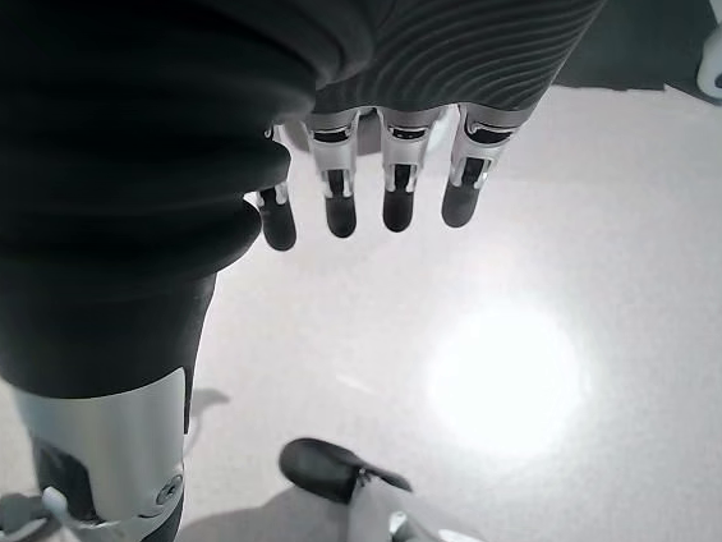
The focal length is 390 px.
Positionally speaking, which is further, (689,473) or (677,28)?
(677,28)

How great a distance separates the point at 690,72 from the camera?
694 millimetres

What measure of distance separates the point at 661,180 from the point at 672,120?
120 millimetres

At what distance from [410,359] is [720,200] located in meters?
0.565

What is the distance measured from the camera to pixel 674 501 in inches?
19.91

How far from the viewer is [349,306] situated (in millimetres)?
614

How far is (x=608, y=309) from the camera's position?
58.4 centimetres

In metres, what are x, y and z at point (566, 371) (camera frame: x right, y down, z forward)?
(0.301, 0.148, 0.563)

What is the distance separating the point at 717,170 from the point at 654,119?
130mm

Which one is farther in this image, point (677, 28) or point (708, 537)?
point (677, 28)

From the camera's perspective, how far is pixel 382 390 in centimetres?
57.7

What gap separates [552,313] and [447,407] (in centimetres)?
21.3

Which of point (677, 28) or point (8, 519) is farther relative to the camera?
point (677, 28)

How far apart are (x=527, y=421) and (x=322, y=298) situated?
1.147ft

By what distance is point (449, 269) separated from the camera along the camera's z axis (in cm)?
61.9

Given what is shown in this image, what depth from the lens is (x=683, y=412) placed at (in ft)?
1.758

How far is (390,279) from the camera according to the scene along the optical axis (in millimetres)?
622

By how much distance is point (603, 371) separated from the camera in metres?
0.559

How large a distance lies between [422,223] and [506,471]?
386 mm

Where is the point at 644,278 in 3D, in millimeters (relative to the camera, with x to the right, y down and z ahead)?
(435, 12, 595)

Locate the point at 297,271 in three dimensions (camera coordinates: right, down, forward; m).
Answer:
(-0.102, 0.003, 0.634)
